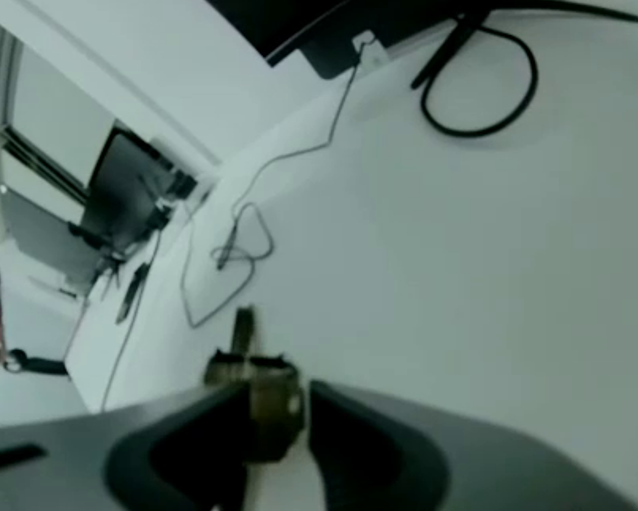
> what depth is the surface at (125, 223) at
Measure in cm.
68.5 cm
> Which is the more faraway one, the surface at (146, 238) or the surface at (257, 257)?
The surface at (146, 238)
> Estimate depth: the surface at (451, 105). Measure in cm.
19.3 cm
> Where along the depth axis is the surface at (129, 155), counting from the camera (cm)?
46.7 cm
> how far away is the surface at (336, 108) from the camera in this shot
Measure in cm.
33.1 cm
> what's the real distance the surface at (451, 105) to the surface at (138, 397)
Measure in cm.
48.1 cm
